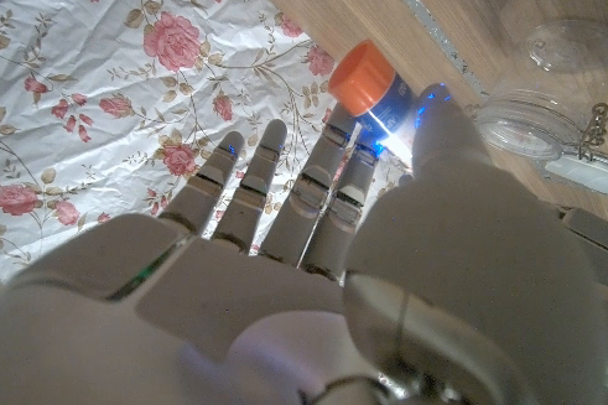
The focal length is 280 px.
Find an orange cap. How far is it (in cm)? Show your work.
Location: (364, 74)
Edges: (343, 59), (380, 98)
Apparent size = sqrt((380 - 343)^2 + (98 - 59)^2) = 54 px
Physical size ≈ 2.3 cm
Distance = focal length * physical size / apparent size = 280 * 2.3 / 54 = 11.9 cm
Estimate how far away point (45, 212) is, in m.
0.440
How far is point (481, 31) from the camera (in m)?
0.283
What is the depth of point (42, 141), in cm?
41.2
